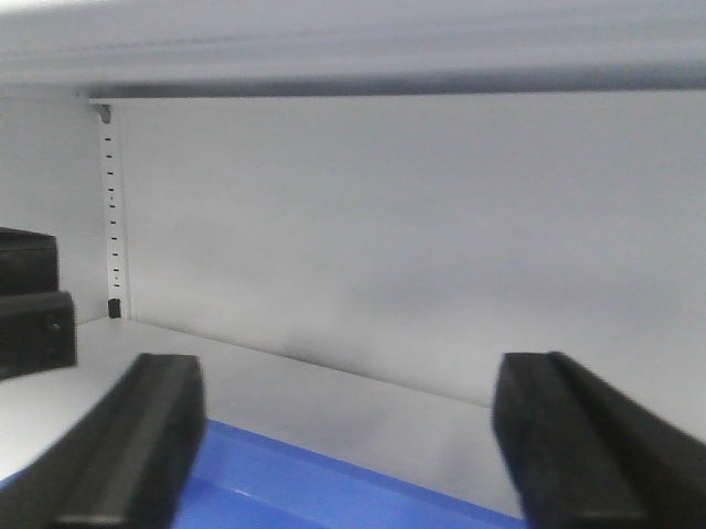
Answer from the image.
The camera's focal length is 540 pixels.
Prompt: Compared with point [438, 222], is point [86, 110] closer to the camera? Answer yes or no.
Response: No.

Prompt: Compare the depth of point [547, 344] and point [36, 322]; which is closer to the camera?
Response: point [36, 322]

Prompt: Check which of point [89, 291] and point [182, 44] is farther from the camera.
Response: point [89, 291]

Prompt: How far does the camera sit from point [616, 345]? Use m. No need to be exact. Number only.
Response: 0.43

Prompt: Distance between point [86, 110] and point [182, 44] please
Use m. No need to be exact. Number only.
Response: 0.40

